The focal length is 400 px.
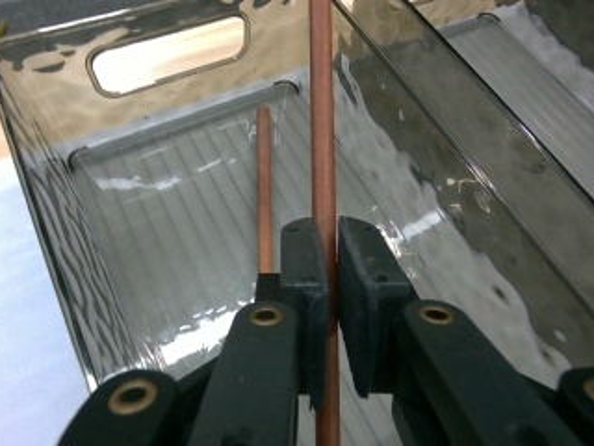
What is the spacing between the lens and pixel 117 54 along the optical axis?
200 millimetres

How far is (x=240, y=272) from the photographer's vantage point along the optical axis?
207mm

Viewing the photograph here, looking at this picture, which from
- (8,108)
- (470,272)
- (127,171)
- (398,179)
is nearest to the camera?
(8,108)

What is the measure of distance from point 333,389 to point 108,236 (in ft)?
0.533

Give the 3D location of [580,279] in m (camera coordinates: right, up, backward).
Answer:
(0.124, -0.025, -0.176)

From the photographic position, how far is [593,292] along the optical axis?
0.567 ft

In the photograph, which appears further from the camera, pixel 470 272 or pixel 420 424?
pixel 470 272

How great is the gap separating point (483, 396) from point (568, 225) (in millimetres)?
151

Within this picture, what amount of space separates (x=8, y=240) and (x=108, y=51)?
0.356ft

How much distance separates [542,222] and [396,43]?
0.118 m

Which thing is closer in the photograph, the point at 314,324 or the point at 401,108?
the point at 314,324

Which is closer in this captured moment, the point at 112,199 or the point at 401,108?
the point at 401,108

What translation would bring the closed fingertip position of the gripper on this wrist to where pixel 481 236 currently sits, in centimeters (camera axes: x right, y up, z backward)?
(6.9, 0.2, -5.6)

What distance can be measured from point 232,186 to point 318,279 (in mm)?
160

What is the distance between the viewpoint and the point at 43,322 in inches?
7.36

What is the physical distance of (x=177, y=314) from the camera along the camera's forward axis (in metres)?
0.195

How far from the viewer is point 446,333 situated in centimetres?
6.5

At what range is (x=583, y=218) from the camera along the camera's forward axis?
0.534 feet

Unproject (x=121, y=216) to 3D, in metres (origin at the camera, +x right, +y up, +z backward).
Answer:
(-0.094, 0.003, -0.214)

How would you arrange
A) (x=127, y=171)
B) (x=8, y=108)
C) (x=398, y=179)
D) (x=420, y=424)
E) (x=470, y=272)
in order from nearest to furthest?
(x=420, y=424)
(x=8, y=108)
(x=470, y=272)
(x=398, y=179)
(x=127, y=171)

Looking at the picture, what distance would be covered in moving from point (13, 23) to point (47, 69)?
1.360 metres

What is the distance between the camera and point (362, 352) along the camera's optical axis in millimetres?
80

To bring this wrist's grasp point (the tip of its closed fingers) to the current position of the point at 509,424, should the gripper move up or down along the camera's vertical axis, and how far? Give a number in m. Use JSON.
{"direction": "down", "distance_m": 0.016}

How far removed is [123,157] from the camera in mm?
231

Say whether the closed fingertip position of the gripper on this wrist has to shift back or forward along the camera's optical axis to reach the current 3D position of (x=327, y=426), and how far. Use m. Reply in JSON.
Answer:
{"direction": "back", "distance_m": 0.026}

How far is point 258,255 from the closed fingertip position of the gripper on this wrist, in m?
0.098

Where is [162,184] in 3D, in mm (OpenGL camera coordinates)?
(-76, 21, -225)
